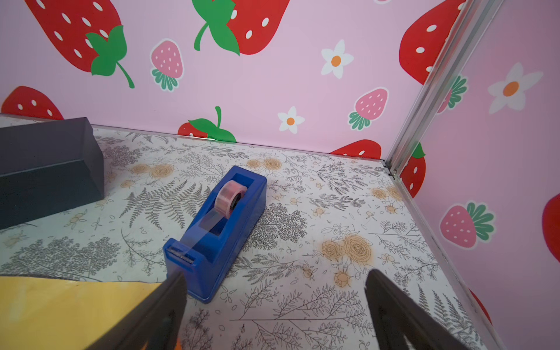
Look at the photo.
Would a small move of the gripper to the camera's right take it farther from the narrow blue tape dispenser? yes
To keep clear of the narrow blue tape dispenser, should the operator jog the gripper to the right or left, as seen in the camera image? right
